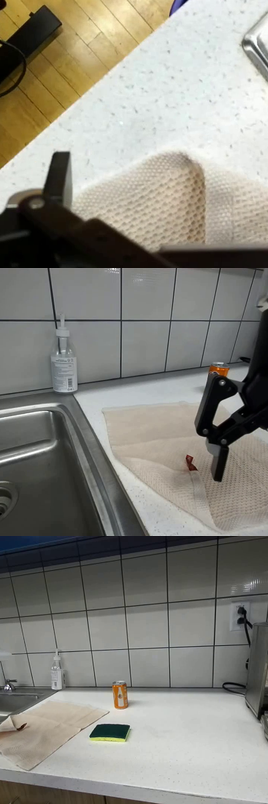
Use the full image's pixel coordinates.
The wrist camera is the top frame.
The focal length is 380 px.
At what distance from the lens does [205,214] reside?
249 millimetres

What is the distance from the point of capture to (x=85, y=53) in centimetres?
110.5

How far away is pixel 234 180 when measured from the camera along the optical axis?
0.25 m

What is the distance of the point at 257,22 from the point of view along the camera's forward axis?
265mm

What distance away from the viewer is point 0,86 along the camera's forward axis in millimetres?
1082

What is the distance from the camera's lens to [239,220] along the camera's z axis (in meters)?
0.25

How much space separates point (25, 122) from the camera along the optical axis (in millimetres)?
1109

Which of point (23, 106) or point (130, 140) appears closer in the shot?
point (130, 140)

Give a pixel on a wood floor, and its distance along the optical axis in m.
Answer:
[99, 44], 1.106 m

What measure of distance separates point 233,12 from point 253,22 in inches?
0.60

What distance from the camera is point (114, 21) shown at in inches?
43.47

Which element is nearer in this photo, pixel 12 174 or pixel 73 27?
pixel 12 174

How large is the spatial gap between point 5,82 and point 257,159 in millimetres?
947

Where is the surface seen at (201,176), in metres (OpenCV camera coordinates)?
(0.047, 0.029, 0.267)

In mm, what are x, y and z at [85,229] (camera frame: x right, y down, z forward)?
(-12, 24, 94)

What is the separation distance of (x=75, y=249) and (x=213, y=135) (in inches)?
7.76

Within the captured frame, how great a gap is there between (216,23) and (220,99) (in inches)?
2.04
